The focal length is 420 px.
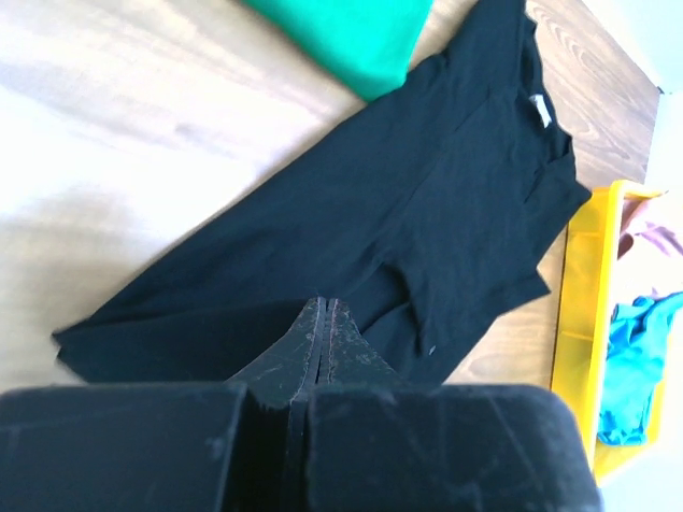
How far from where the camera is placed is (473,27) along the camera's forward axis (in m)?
0.36

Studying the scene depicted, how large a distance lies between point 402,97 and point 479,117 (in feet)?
0.36

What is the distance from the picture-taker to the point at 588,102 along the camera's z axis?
0.53 m

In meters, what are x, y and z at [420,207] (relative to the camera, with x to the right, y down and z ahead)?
(0.066, -0.041, 0.356)

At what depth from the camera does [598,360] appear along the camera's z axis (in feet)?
1.55

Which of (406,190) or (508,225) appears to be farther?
(508,225)

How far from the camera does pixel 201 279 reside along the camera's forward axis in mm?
258

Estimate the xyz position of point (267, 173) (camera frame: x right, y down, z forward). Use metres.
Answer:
(-0.049, -0.055, 0.281)

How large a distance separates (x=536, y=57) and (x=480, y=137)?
116 millimetres

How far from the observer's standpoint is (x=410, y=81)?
0.32 m

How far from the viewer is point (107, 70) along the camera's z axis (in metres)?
0.22

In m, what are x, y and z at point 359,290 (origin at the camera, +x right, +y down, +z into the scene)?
(0.014, 0.028, 0.331)

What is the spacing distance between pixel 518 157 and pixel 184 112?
1.111 ft

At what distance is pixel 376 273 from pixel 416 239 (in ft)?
0.16

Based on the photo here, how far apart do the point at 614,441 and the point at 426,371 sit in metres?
0.39

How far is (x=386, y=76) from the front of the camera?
295 mm

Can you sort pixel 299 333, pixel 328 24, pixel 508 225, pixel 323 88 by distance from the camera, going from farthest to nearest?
1. pixel 508 225
2. pixel 323 88
3. pixel 328 24
4. pixel 299 333

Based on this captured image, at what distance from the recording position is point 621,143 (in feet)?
1.94

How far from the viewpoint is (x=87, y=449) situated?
0.03m

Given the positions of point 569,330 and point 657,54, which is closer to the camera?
point 569,330

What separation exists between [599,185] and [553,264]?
0.490ft

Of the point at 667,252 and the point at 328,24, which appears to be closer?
the point at 328,24

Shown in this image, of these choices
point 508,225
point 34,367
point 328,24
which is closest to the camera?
point 34,367
